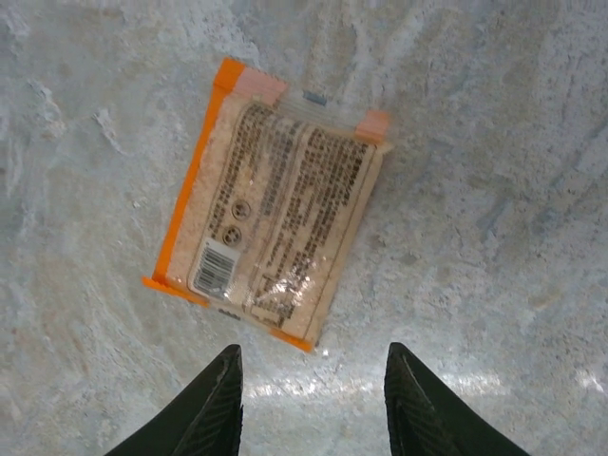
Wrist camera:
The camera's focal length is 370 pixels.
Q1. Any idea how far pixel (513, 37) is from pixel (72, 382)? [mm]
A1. Around 265 millimetres.

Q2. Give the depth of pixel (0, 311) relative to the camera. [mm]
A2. Around 219 millimetres.

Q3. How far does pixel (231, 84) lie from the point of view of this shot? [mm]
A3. Around 147 millimetres.

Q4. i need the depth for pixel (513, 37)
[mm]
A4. Around 120 millimetres.

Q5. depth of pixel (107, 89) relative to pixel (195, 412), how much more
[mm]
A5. Around 111 millimetres.

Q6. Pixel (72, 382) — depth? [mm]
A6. Around 209 millimetres.

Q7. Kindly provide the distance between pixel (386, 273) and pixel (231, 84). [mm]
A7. Around 96 millimetres.

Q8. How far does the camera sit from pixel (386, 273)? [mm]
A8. Around 144 millimetres.

